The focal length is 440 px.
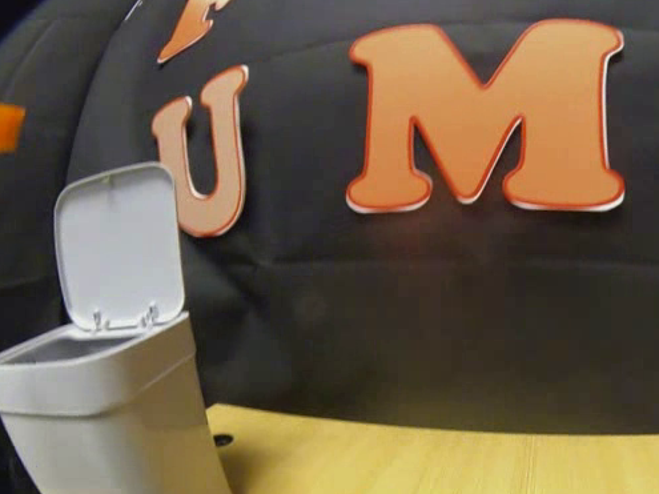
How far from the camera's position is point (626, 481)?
14.00 inches

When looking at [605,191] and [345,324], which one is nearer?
[605,191]

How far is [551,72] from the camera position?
47.3cm

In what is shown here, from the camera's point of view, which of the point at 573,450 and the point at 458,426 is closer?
the point at 573,450

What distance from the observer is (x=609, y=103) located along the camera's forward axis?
443mm

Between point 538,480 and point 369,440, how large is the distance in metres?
0.279

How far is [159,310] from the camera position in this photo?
1.574 ft

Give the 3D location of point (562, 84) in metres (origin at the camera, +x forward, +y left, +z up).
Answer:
(0.468, -0.271, 0.262)

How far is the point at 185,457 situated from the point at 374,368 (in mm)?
356

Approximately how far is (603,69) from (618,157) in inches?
5.70

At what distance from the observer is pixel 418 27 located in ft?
1.826

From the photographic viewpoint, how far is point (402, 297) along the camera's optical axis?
0.601 metres

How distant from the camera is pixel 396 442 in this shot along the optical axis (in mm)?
585

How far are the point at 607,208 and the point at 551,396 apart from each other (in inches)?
12.55

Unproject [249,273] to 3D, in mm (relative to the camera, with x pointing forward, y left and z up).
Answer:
(725, 138, -45)

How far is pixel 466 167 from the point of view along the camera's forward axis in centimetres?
53.7

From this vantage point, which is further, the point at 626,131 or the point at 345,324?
the point at 345,324

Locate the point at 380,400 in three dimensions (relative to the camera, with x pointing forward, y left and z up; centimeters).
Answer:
(64.2, -7.2, -27.7)

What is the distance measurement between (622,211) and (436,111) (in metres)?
0.293

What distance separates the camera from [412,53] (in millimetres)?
562

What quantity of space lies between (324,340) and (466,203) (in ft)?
1.076
